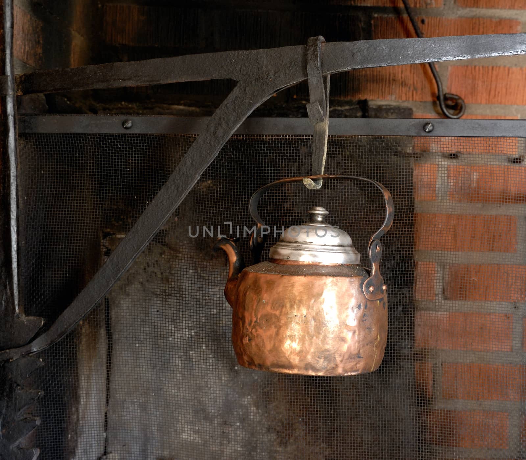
Question: Work out which of the kettle spout and the single red brick seen at 441,26 is closer to the camera.
Answer: kettle spout

Question: In the real world, how wide is the kettle handle? Use centimetres. Number only.
Answer: 18

Question: From this photo, how wide is the iron hanging hook seen at 318,108? Use centimetres. Number only.
Answer: 3

Question: Tell me how wide the copper kettle is. Use centimetres. Number only.
Answer: 20

Question: Which is largest, the single red brick seen at 441,26 or the iron hanging hook seen at 318,108?
Answer: single red brick

Question: How long would the kettle spout be if I held it up to a ruler? Use centimetres. Number only.
Answer: 9

Question: What's the camera's distance to the kettle lid? Use centimetres. Number only.
Answer: 97

